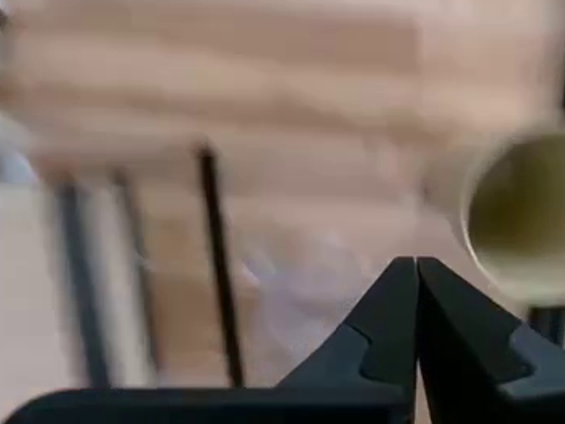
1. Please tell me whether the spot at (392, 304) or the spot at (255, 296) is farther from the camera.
The spot at (255, 296) is deeper.
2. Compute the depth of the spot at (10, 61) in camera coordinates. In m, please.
Roughly 0.344 m from the viewpoint.
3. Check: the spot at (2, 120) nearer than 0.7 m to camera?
yes
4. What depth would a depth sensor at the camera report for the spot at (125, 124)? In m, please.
Approximately 0.345 m.
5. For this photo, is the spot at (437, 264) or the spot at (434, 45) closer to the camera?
It's the spot at (437, 264).
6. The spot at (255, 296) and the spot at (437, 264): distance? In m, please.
My estimate is 0.269 m.
